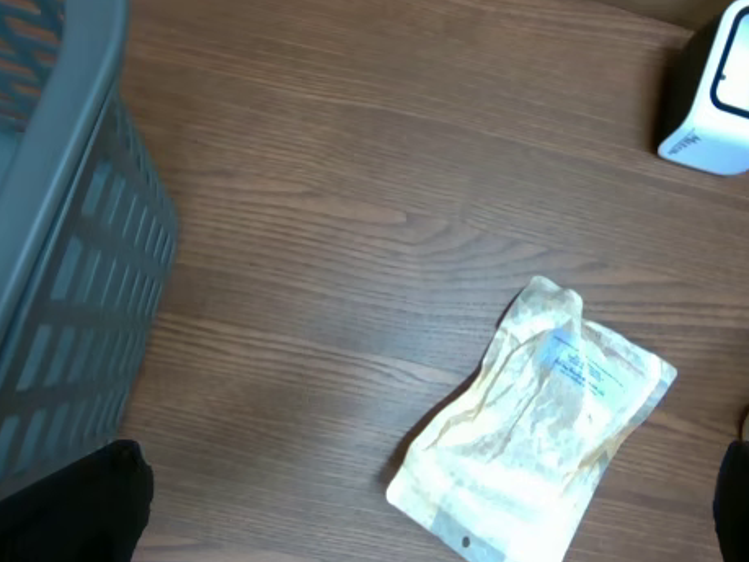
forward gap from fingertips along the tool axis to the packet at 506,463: 9.4 in.
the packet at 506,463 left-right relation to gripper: Right.
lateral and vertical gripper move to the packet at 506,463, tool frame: 3.0 in right, then 9.3 in down.
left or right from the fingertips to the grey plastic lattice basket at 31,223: Left.
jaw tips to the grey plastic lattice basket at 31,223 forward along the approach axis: 3.2 in.
